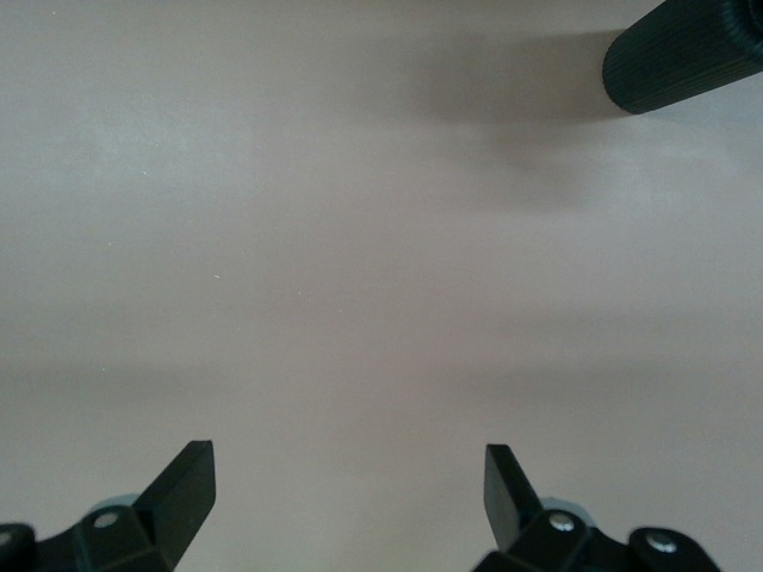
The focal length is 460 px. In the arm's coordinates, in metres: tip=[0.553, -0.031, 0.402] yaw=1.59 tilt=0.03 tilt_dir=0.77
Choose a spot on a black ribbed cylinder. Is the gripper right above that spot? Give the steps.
Black ribbed cylinder: pixel (693, 47)
Going straight down, the gripper lands at: (366, 292)
Offset right in the picture ≈ 0.272 m
Offset up in the picture ≈ 0.222 m
Picture right, in the arm's axes = (cos(yaw), sin(yaw)) = (cos(1.59), sin(1.59)) = (-0.019, 1.000)
Picture up, in the arm's axes = (-sin(yaw), cos(yaw)) = (-1.000, -0.019)
Move = offset right · picture right + offset up · picture up = 0.272 · (-0.019, 1.000) + 0.222 · (-1.000, -0.019) = (-0.227, 0.268) m
Goal = tip + move = (0.553, -0.031) + (-0.227, 0.268) = (0.326, 0.237) m
Length of the move = √((-0.227)² + 0.268²) = 0.351 m
Lined up (within 0.02 m)? 0.351 ≥ 0.02, so no
